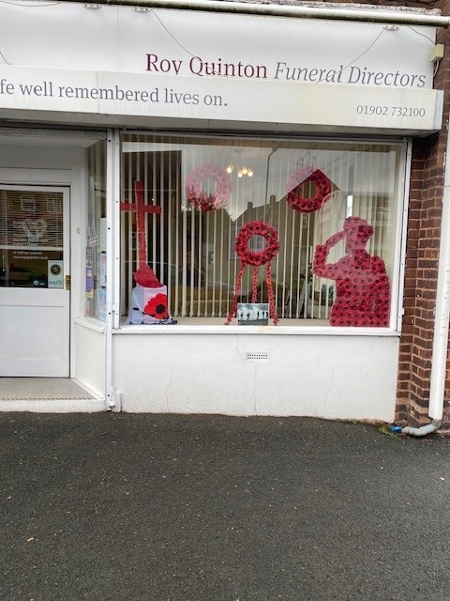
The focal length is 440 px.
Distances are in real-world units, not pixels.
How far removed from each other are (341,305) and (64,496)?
303 centimetres

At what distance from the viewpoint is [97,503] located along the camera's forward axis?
2.76 metres

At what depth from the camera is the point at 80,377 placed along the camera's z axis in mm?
4598

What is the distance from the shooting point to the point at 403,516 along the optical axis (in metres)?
2.74

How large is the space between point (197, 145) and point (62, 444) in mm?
2978

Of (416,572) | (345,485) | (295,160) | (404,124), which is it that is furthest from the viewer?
(295,160)

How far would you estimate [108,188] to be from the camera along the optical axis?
13.3 feet

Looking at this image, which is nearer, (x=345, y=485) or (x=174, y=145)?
(x=345, y=485)

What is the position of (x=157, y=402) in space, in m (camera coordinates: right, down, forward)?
(-0.64, 0.96, 4.13)

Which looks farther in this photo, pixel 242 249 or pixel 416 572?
pixel 242 249

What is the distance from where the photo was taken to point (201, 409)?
4.16 m

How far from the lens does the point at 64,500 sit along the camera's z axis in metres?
2.79

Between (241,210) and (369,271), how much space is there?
149 cm

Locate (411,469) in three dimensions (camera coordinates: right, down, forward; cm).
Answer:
(142, 128, 333)

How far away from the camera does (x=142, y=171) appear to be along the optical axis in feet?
14.4

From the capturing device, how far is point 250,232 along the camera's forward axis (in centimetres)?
466

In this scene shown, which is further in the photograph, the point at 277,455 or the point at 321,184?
the point at 321,184

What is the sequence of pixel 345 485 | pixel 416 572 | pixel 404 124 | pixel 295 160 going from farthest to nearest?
pixel 295 160
pixel 404 124
pixel 345 485
pixel 416 572

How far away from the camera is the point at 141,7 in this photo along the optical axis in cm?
351

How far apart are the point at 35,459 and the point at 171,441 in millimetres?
1033

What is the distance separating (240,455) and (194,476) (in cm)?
47

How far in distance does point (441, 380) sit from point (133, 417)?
276 cm

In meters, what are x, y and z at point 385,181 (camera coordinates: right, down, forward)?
(1.63, -1.20, 4.44)
